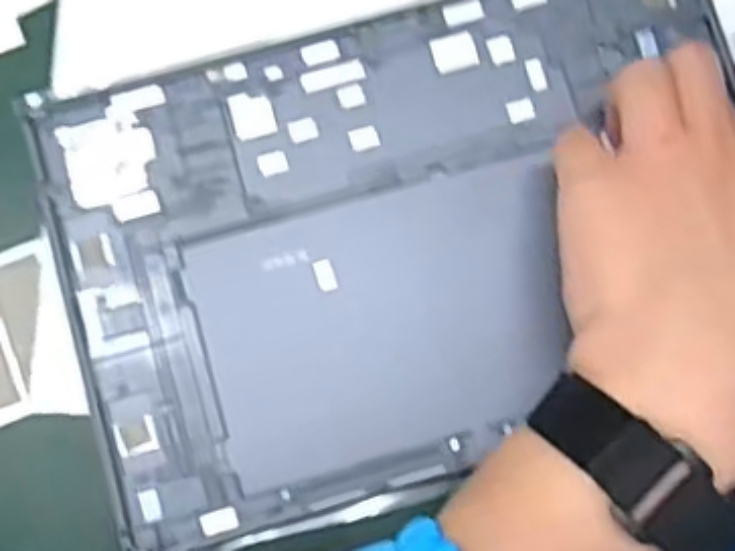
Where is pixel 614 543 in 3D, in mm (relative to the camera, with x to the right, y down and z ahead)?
(65, 70, 299)

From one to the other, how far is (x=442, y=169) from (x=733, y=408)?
0.150 m

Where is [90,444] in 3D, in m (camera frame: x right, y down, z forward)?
(-0.097, 0.059, 0.404)

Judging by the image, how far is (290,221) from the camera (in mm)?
414

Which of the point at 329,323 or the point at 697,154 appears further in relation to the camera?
the point at 329,323

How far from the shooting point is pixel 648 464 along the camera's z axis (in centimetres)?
30.0

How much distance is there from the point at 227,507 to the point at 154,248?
9.5cm

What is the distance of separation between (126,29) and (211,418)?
0.147 m

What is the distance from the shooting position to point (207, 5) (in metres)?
0.427

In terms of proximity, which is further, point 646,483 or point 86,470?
point 86,470

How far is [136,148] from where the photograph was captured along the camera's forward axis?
1.370 feet

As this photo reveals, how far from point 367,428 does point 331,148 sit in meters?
0.103

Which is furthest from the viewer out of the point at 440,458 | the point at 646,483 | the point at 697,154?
the point at 440,458

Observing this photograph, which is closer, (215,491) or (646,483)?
(646,483)

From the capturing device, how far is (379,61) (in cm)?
42.1

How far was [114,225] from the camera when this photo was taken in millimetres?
414

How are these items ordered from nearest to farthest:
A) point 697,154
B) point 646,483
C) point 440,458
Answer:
point 646,483
point 697,154
point 440,458

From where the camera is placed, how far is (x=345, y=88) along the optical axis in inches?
16.59

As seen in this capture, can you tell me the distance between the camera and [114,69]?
0.423 metres

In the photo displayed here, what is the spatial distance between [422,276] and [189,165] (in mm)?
94

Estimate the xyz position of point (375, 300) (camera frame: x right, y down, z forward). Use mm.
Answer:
(3, 9, 413)

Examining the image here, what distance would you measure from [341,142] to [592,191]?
0.110m

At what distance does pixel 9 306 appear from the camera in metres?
0.418
